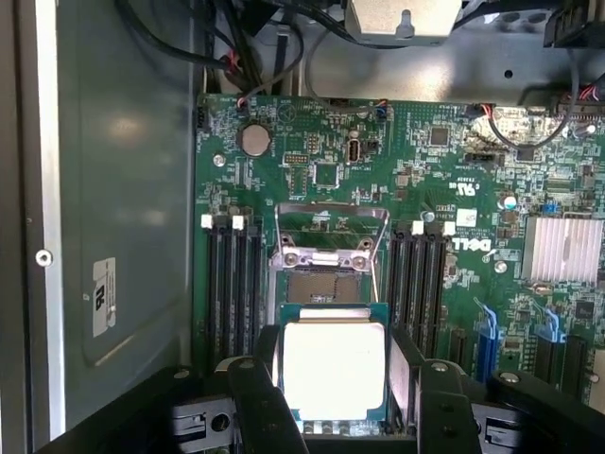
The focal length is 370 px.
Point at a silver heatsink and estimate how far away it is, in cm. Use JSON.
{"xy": [561, 246], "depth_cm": 23.9}
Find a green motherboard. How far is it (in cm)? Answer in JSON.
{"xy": [293, 172], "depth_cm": 25.0}
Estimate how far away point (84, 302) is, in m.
0.14
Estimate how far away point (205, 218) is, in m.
0.24
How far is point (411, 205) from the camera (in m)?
0.25
